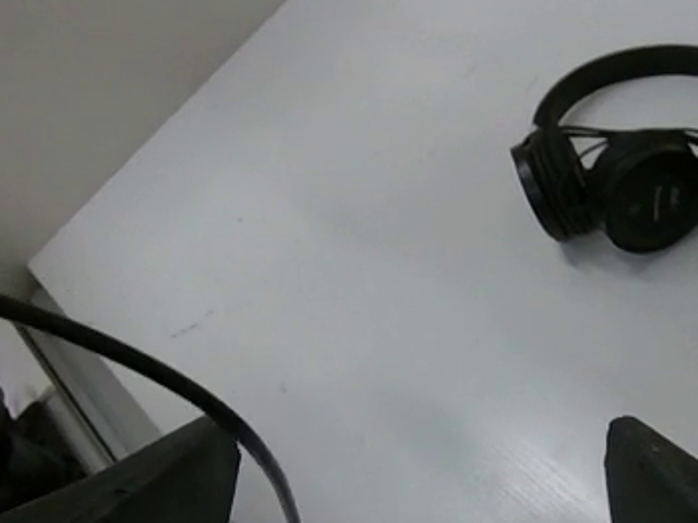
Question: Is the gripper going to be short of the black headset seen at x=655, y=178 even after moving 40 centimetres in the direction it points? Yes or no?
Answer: no

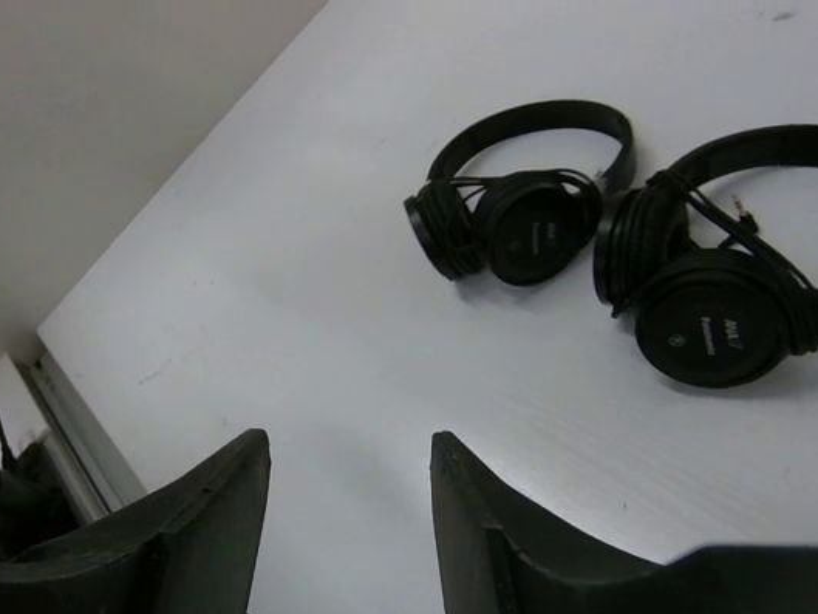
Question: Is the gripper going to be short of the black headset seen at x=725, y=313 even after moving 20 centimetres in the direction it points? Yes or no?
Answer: no

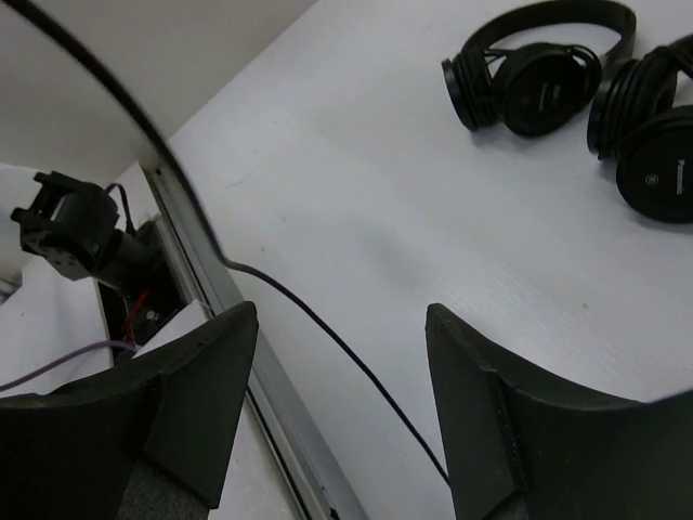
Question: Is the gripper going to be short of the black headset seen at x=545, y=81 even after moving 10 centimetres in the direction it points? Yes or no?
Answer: yes

